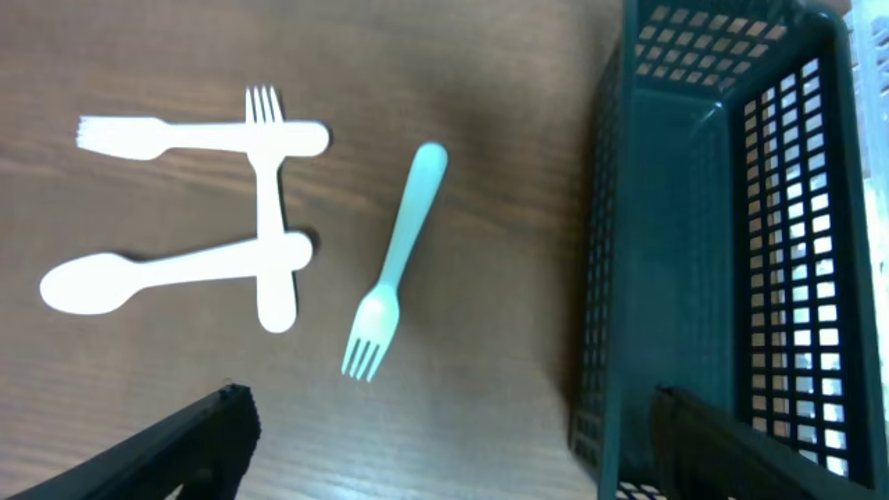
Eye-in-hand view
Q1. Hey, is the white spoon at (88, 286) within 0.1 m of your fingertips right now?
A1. No.

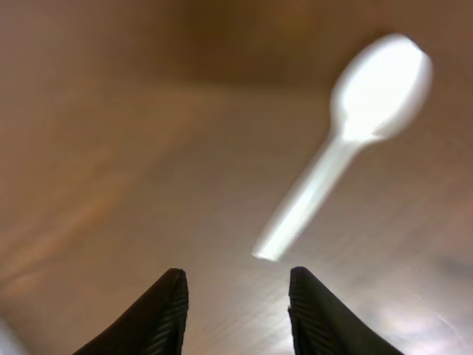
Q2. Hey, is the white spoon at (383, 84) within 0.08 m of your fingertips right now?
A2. No.

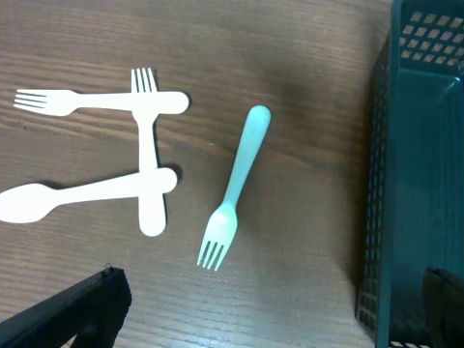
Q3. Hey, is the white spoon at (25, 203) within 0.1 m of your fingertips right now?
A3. No.

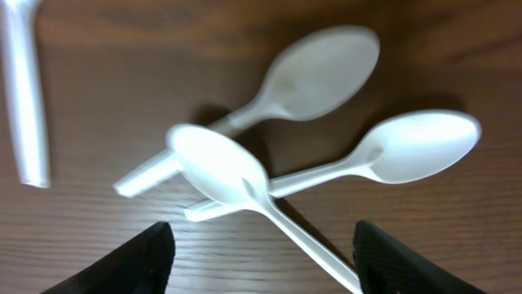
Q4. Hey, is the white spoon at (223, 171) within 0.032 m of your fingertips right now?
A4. No.

